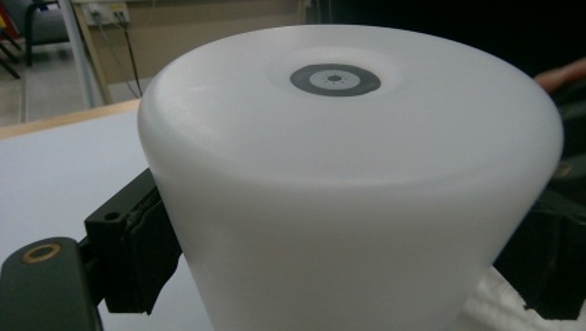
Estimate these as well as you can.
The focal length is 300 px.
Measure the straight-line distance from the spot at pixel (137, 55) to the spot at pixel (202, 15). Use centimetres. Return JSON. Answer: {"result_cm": 38.5}
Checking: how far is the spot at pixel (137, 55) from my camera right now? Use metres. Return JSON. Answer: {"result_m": 1.446}
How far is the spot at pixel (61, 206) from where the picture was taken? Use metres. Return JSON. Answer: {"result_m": 0.239}
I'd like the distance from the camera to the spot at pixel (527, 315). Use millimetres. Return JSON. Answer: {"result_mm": 172}
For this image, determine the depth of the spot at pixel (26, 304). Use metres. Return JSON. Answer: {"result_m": 0.053}
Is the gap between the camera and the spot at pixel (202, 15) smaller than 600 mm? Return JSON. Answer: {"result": false}
